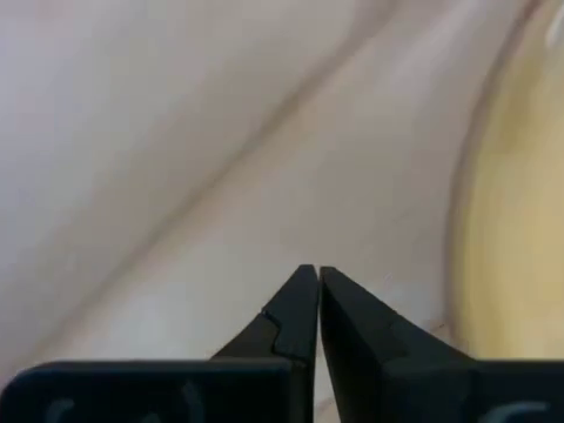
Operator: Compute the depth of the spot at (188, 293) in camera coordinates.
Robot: approximately 16.7 centimetres
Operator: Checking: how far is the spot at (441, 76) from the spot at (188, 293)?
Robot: approximately 13.7 centimetres
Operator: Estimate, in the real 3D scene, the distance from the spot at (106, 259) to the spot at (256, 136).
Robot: approximately 8.4 centimetres
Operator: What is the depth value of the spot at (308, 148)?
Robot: approximately 15.4 centimetres
